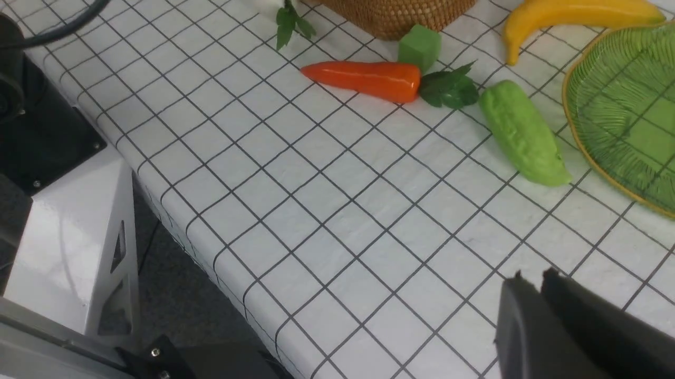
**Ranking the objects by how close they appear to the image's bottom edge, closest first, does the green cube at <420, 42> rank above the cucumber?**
no

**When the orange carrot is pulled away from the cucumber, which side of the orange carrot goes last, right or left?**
right

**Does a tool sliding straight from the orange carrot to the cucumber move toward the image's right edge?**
yes

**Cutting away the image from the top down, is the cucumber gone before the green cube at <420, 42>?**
no

